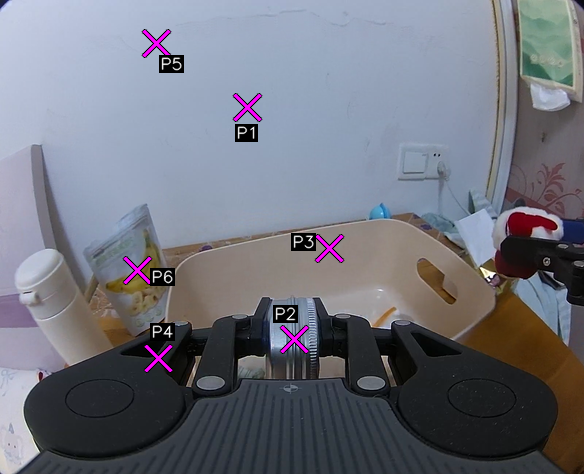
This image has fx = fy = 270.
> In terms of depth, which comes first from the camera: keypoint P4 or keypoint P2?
It looks like keypoint P4 is nearer.
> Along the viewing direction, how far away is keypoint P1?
I'd estimate 45.6 cm.
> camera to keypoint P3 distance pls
Somewhere near 34.7 cm.
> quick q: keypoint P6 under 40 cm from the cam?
yep
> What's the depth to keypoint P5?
Roughly 34.8 cm.
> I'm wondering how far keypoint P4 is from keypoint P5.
They're about 51.9 cm apart.
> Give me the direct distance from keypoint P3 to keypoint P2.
I'd say 25.4 cm.
